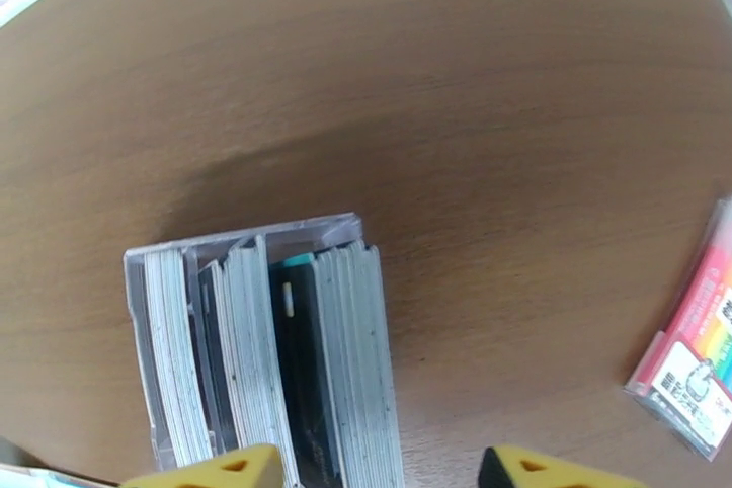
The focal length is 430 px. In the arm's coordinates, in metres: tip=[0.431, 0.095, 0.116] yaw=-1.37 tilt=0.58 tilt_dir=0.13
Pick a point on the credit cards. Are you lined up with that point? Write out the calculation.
Credit cards: pixel (344, 361)
Going straight down, the gripper lands at: (402, 415)
Error right in the picture: about -0.017 m
Error up in the picture: about 0.018 m
Picture right, in the arm's axes = (cos(yaw), sin(yaw)) = (cos(-1.37), sin(-1.37)) = (0.199, -0.980)
Picture up, in the arm's axes = (-sin(yaw), cos(yaw)) = (0.980, 0.199)
Move = error right * picture right + error up * picture up = -0.017 * (0.199, -0.980) + 0.018 * (0.980, 0.199) = (0.014, 0.020) m
New position = tip + move = (0.431, 0.095) + (0.014, 0.020) = (0.445, 0.115) m
Distance to move = sqrt(0.014^2 + 0.020^2) = 0.024 m
Lined up (within 0.02 m)? 0.024 >= 0.02, so no
